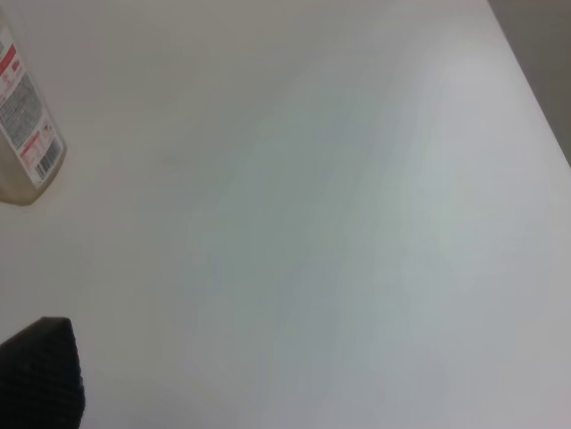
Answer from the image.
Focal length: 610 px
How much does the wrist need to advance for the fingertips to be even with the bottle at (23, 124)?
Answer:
Still 28.1 cm.
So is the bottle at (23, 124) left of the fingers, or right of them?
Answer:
Left!
